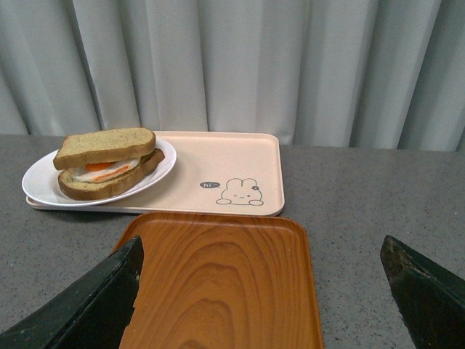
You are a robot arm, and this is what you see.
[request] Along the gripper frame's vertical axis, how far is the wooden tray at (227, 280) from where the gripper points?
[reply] Down by 18.4 cm
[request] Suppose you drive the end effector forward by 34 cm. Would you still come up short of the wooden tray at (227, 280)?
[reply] No
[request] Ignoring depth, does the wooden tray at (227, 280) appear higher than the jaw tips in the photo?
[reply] No
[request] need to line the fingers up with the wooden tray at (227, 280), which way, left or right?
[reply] Left
